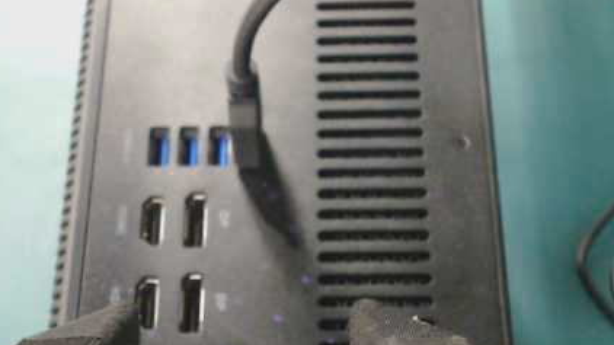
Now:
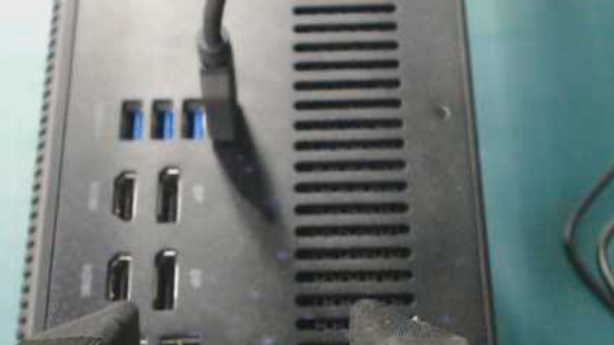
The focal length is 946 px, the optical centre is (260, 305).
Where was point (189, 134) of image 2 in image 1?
[215, 161]
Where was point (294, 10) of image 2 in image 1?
[318, 41]
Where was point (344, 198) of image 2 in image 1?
[366, 225]
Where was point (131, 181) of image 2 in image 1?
[158, 206]
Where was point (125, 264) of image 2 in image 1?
[152, 287]
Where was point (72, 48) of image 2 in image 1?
[101, 75]
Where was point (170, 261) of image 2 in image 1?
[196, 284]
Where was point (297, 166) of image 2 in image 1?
[320, 193]
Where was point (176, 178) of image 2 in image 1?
[202, 203]
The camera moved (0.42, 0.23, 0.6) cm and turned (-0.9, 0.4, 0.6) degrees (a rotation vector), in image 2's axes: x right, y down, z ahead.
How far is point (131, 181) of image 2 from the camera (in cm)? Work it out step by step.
In image 1: (158, 206)
Lens distortion: small
Without the rotation = (158, 206) rotated by (0.9, -0.4, -0.6) degrees = (150, 192)
Parallax in x = 150 − 131 = 19 px
Pixels from centre = 150 − 260 = -110 px
Depth = (focal length × move right − pixels from centre × move ahead) / parallax = (946 × 0.42 − (-110) × 0.6) / 19 = (397.32 − (-66)) / 19 = 463.32 / 19 = 24.4 cm
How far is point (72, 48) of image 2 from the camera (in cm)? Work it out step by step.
In image 1: (101, 75)
Lens distortion: small
Without the rotation = (101, 75) rotated by (0.9, -0.4, -0.6) degrees = (91, 61)
Parallax in x = 91 − 72 = 19 px
Pixels from centre = 91 − 260 = -169 px
Depth = (focal length × move right − pixels from centre × move ahead) / parallax = (946 × 0.42 − (-169) × 0.6) / 19 = (397.32 − (-101.4)) / 19 = 498.72 / 19 = 26.2 cm
